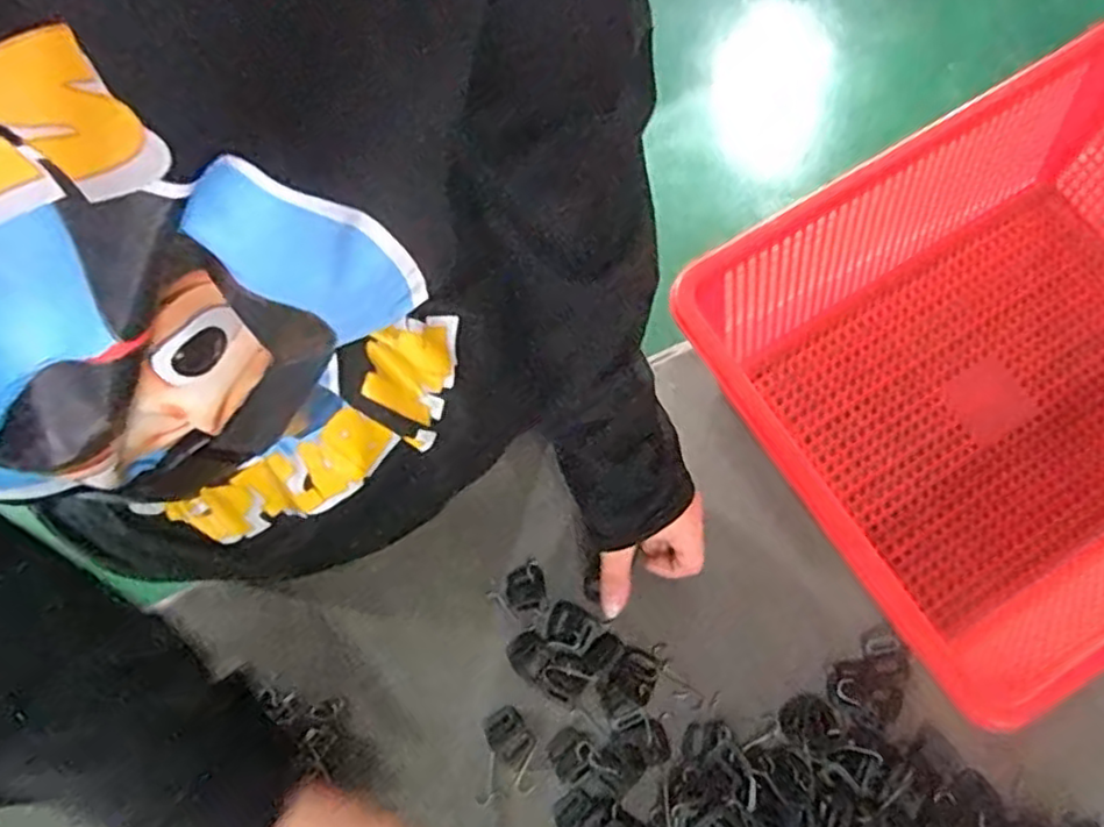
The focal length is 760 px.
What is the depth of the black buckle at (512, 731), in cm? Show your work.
Opposite edges: (493, 712), (523, 760)
Physical span ≈ 3.7 cm
Apparent span = √((523 - 493)² + (760 - 712)²) = 57 px
Depth = focal length × physical span / apparent span = 760 × 3.7 / 57 = 49.3 cm
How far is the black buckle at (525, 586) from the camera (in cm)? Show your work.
Opposite edges: (528, 559), (528, 611)
Physical span ≈ 3.5 cm
Apparent span = 611 - 559 = 52 px
Depth = focal length × physical span / apparent span = 760 × 3.5 / 52 = 51.2 cm
